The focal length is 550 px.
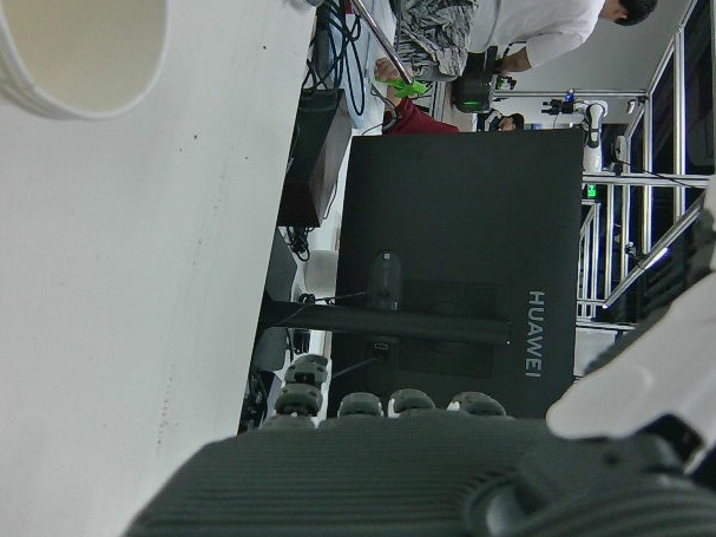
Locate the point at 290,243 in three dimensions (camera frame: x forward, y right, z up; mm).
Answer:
(819, -100, 37)

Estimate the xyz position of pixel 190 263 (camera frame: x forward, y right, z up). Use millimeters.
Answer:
(444, -135, 4)

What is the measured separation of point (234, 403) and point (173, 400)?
10.5cm

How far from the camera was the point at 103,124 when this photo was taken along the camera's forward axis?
0.34 m

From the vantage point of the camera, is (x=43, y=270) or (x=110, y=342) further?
(x=110, y=342)

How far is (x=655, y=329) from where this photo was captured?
3.69 inches

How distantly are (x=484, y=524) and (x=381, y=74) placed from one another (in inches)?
50.04

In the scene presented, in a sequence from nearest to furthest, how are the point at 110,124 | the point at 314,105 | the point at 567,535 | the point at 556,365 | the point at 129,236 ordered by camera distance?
the point at 567,535 → the point at 110,124 → the point at 129,236 → the point at 556,365 → the point at 314,105

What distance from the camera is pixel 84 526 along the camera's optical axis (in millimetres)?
347

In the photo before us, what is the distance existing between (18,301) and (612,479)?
302 millimetres

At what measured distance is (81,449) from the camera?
34.0cm

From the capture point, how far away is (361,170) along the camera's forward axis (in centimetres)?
77.7

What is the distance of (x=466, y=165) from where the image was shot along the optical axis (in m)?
0.72

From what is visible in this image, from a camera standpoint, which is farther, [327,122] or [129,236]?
[327,122]

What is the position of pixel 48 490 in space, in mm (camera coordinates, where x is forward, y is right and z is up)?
(317, -179, -129)

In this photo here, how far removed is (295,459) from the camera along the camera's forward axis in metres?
0.10

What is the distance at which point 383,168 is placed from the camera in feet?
2.51

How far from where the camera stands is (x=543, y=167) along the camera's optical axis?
2.278 feet

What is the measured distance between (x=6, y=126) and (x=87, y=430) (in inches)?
7.32

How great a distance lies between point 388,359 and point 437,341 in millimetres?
70

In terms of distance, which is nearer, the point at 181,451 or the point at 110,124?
the point at 110,124

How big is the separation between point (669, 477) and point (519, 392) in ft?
2.07

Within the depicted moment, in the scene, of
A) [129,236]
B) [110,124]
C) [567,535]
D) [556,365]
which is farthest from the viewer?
[556,365]
